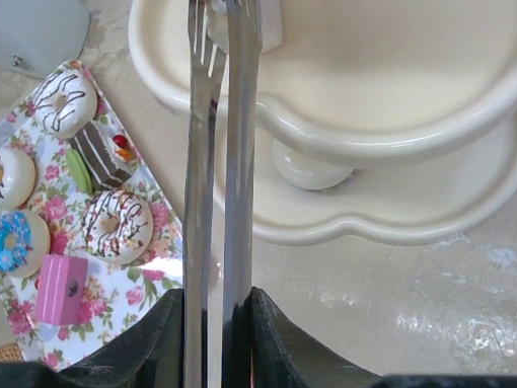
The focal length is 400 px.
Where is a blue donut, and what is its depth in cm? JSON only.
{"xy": [8, 240], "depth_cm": 40.3}
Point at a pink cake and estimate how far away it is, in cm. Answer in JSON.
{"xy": [63, 276], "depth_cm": 37.3}
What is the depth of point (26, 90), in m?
0.466
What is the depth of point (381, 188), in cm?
30.6
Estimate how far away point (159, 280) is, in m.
0.368
